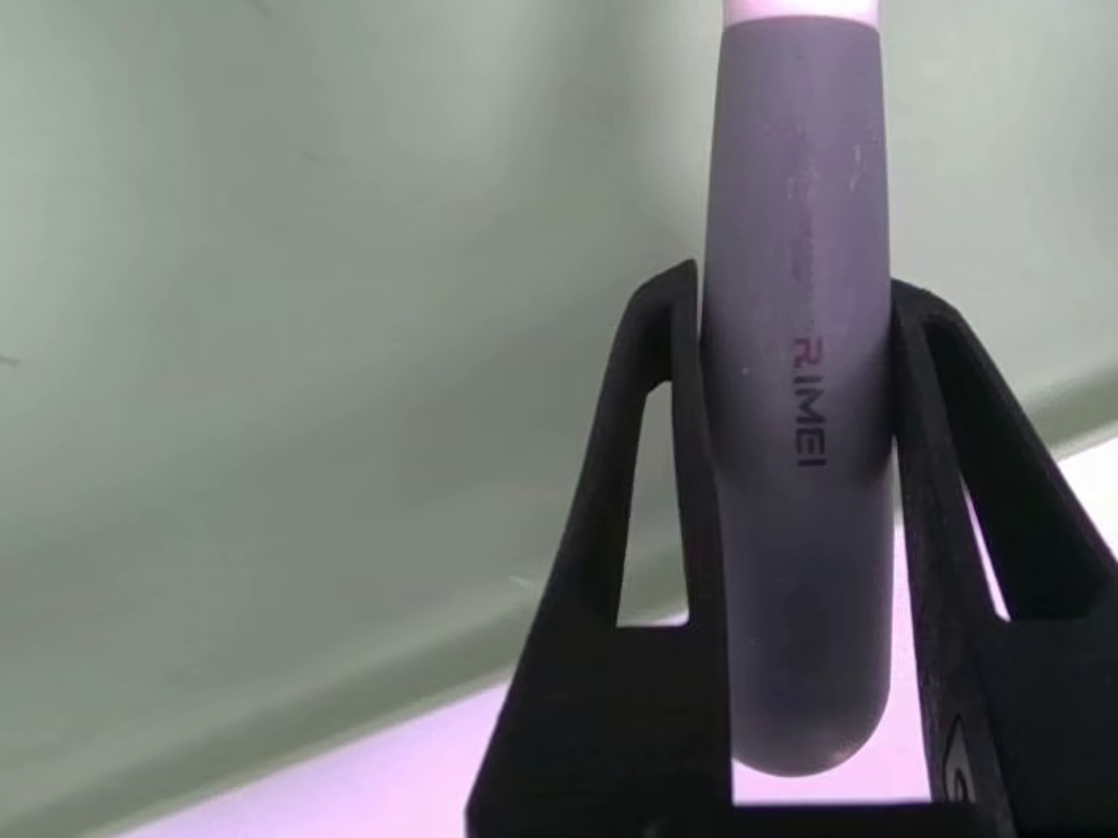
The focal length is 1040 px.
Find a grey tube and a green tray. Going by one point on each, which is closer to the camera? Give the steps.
Grey tube: pixel (800, 192), depth ≈ 12.0 cm
Green tray: pixel (203, 53), depth ≈ 17.5 cm
Comparison: 12.0 < 17.5
Closer to the camera: grey tube
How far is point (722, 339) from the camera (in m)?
0.124
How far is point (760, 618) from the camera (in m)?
0.123
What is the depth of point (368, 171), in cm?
17.8
